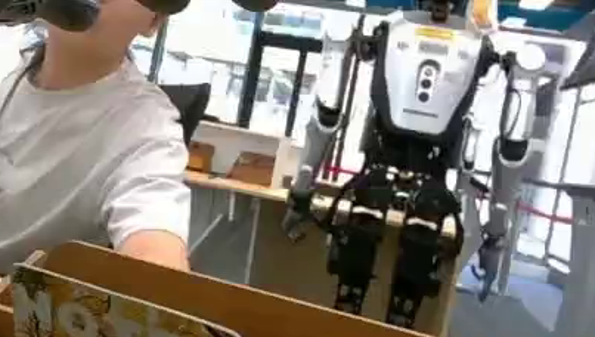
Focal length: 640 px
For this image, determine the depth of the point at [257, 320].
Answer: About 170 millimeters.
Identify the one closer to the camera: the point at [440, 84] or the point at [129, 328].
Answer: The point at [129, 328].
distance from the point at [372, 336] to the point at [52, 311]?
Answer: About 82 millimeters.
